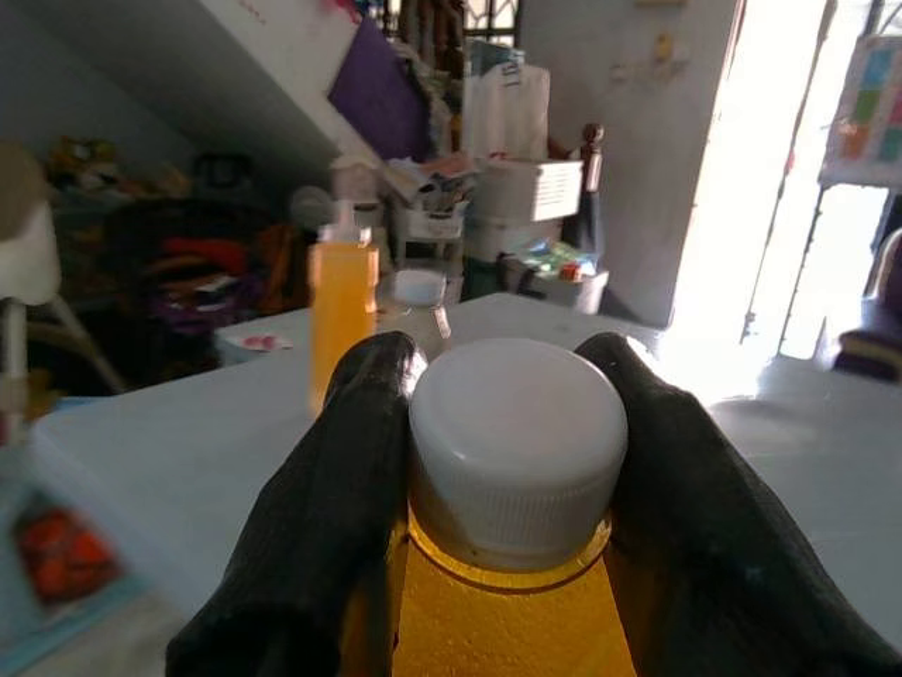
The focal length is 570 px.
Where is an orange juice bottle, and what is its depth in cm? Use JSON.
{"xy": [343, 260], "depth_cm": 43.8}
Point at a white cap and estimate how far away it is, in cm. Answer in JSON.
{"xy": [517, 423], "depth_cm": 6.9}
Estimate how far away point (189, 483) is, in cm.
39.9
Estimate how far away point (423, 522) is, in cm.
7.2
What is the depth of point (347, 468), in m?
0.06
